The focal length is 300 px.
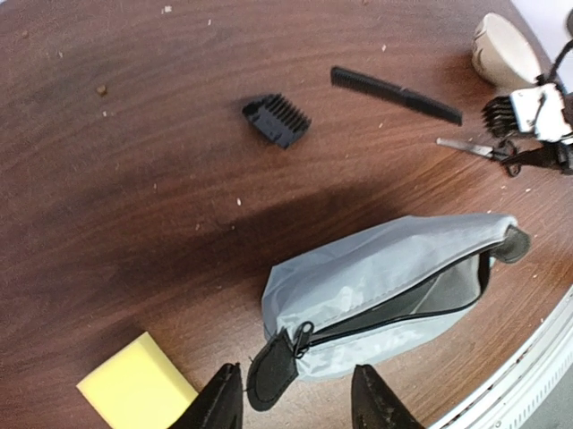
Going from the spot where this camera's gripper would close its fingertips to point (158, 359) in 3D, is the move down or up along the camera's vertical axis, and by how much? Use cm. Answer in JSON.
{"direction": "down", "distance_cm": 4.7}

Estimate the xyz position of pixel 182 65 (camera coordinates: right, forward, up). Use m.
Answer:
(-0.108, 0.249, 0.152)

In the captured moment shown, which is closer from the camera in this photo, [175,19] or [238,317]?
[238,317]

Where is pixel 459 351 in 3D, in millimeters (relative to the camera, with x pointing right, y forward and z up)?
(177, 270, -138)

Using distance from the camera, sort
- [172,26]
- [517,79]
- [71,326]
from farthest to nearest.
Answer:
[517,79] → [172,26] → [71,326]

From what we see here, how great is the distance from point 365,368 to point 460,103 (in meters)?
0.36

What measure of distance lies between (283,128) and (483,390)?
0.36 metres

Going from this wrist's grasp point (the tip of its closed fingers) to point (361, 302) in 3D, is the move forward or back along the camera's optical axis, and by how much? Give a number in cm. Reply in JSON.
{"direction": "forward", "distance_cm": 6.1}

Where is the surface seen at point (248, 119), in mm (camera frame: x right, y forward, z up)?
(-38, 235, 85)

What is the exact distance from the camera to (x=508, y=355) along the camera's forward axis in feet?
0.94

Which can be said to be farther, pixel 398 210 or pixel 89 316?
pixel 398 210

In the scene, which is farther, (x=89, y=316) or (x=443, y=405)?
(x=443, y=405)

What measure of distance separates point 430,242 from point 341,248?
68 millimetres

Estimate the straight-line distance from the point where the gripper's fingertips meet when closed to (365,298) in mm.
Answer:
73

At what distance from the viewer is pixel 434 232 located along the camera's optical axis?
173 millimetres

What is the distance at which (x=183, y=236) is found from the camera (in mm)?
229

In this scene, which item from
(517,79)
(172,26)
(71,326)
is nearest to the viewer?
(71,326)

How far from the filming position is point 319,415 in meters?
0.23

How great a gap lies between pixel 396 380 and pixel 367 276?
16.3cm

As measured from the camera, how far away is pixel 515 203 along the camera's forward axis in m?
0.32

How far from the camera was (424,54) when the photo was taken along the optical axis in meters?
0.32

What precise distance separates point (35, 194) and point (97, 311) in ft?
0.40

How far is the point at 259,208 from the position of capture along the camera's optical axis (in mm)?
246

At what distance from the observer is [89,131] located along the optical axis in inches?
8.69

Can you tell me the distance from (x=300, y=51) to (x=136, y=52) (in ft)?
0.56

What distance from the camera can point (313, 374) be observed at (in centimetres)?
14.9

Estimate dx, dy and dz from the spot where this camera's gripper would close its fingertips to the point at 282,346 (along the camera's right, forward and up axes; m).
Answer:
(-0.007, 0.038, -0.004)
